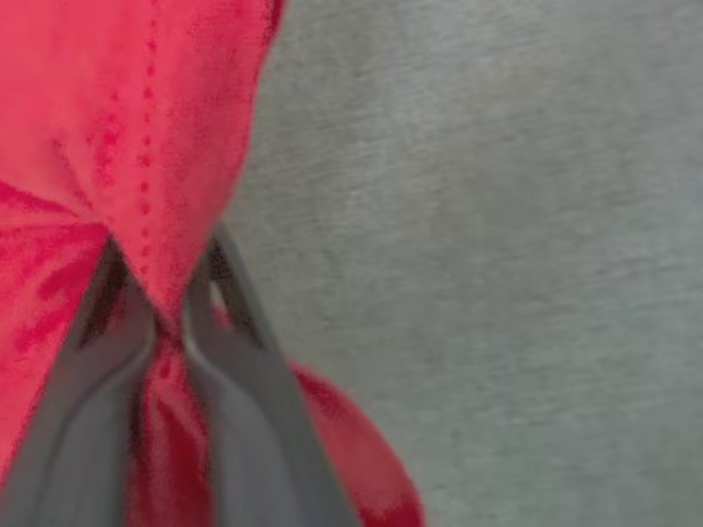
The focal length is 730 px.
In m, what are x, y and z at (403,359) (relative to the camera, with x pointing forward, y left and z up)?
(0.175, -0.011, -0.021)

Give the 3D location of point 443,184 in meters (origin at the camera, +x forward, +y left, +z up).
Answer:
(0.173, -0.020, 0.018)

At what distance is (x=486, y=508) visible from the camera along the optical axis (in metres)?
0.177

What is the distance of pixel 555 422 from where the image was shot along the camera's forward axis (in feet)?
0.578

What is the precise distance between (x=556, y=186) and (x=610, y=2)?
0.140ft

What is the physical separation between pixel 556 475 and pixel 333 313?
5.8 centimetres

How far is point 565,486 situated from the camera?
6.97 inches

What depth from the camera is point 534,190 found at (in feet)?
0.572

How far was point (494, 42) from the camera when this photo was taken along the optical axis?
173 mm

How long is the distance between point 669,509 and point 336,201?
0.095 meters

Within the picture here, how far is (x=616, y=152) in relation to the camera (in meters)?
0.175

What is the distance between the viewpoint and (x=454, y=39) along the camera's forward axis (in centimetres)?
17.3

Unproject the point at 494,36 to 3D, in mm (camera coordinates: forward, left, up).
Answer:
(173, -32, 52)

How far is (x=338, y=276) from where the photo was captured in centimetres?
17.3

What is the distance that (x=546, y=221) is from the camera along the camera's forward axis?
0.175 m
